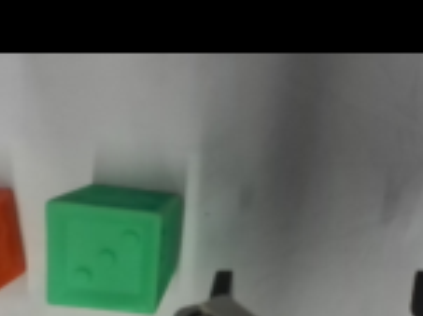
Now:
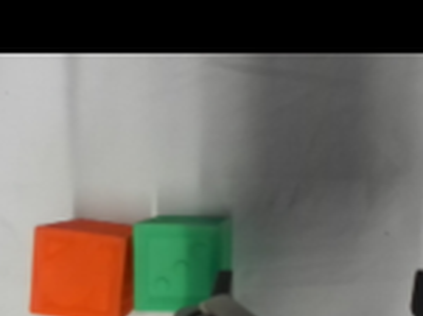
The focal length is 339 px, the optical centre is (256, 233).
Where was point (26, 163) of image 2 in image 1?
out of view
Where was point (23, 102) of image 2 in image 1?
out of view
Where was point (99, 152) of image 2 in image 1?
out of view
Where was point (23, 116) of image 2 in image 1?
out of view
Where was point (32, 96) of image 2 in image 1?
out of view
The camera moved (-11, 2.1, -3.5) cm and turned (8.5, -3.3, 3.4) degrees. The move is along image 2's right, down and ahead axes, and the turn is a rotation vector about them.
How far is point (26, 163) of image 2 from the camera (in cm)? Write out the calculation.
In image 1: out of view, so can't triangulate
Estimated depth ≈ 24.1 cm
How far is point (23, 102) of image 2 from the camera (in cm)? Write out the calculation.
In image 1: out of view, so can't triangulate
Estimated depth ≈ 23.6 cm
